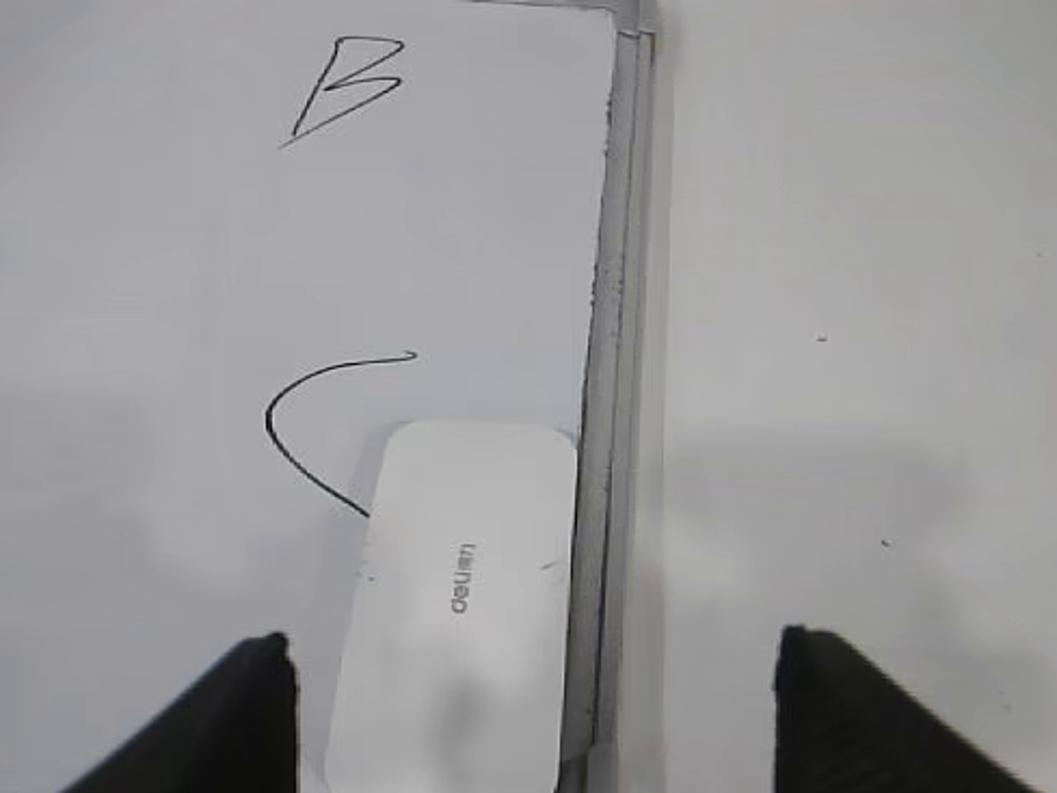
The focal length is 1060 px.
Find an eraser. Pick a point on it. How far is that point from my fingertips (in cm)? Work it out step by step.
Where the fingertips would meet: at (530, 701), depth ~ 12.1 cm
Eraser: at (455, 627), depth ~ 29.4 cm
Forward = object depth - fingertip depth = 29.4 - 12.1 = 17.3 cm
Right of the fingertips ~ -2.3 cm
Down from the fingertips ~ 1.6 cm
Total distance = sqrt(forward**2 + right**2 + down**2) = sqrt(17.3**2 + (-2.3)**2 + 1.6**2) = 17.5 cm
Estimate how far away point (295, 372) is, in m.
0.391
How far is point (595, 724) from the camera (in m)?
0.307
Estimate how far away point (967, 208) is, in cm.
45.4
